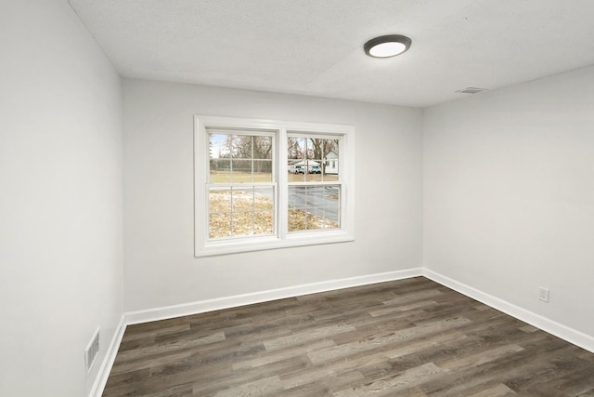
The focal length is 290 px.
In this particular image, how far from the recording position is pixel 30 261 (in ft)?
3.98

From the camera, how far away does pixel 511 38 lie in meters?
2.06

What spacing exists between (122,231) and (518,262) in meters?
4.14

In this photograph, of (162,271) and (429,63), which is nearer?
(429,63)

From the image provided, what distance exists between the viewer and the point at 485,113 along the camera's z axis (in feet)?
11.3

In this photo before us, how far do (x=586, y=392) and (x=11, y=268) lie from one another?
3.43 m

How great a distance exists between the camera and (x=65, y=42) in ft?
5.20

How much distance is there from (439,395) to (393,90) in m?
2.93

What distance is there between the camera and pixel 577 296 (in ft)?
8.82

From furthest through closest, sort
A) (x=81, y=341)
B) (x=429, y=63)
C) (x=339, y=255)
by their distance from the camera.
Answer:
(x=339, y=255)
(x=429, y=63)
(x=81, y=341)

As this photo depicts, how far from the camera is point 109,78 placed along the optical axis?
8.07ft

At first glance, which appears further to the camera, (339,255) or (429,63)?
(339,255)

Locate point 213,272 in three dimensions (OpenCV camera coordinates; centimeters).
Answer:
(-94, 84, 332)

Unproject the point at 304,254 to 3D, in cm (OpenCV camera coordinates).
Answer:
(10, 71, 374)

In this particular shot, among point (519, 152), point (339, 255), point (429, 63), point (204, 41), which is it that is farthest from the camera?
point (339, 255)

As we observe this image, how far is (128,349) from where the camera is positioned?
8.47 ft

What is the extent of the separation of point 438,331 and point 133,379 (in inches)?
106

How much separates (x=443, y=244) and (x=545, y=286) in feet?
4.14

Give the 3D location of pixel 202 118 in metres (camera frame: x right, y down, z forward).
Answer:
(-1.02, -0.86, 3.18)

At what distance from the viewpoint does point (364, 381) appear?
2178 mm

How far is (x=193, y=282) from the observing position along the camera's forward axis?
3242 millimetres

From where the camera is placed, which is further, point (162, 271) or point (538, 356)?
point (162, 271)

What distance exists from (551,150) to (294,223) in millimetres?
2806
